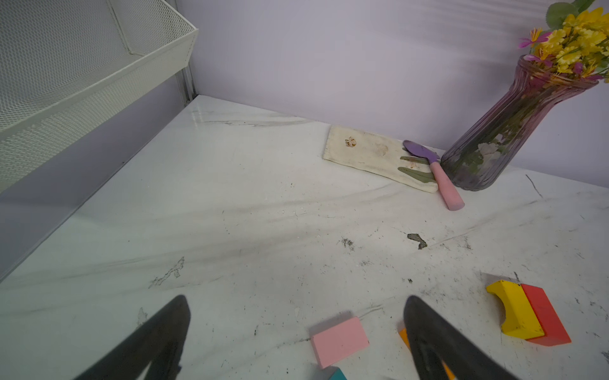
Operator question: is the yellow block at x=521, y=325 to the gripper's left in this view?
(A) Yes (B) No
(B) No

Does the red block at x=540, y=306 lie on the left-hand or right-hand side of the gripper?
(A) left (B) right
(B) right

Does the end effector have to travel left to line up with the pink block at x=343, y=339?
(A) No (B) Yes
(A) No

Report the distance the red block at x=540, y=306 lies ahead of the fingertips along the gripper's heading.
(A) 65mm (B) 212mm (C) 118mm
(C) 118mm

how much further forward from the jaw tips to the pink block at x=343, y=339
(A) 33mm (B) 52mm (C) 82mm (D) 129mm
(C) 82mm

in the cam frame, jaws up or down toward the pink block at x=343, y=339
(A) up (B) down
(B) down

